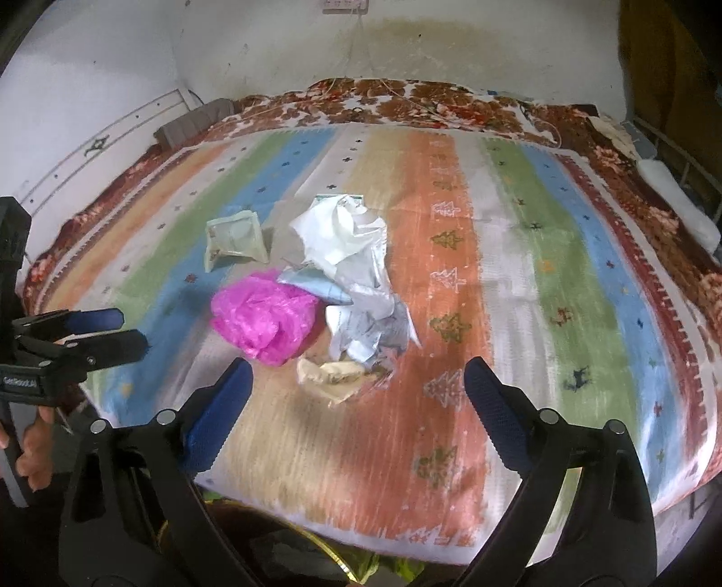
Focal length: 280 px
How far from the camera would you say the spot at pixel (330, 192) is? 44.7 cm.
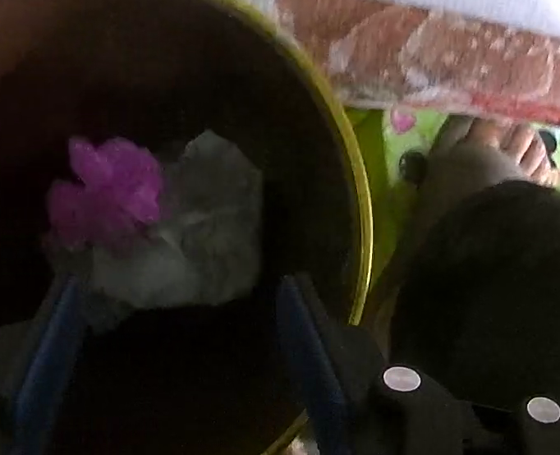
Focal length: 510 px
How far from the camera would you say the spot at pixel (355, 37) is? 22.2 cm.
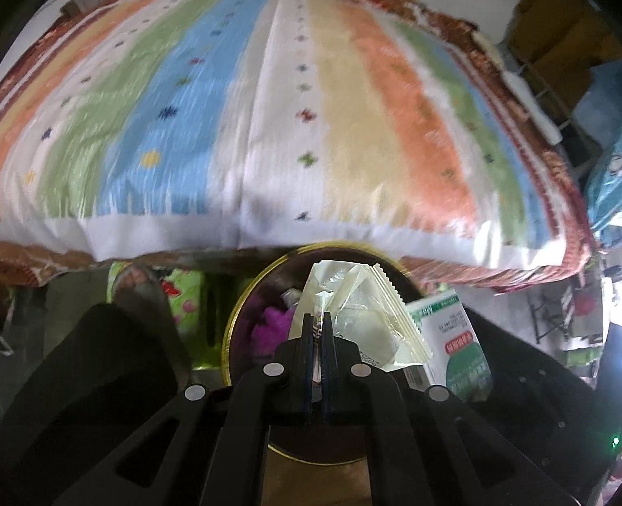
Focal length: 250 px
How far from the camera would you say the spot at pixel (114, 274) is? 38.9 cm.
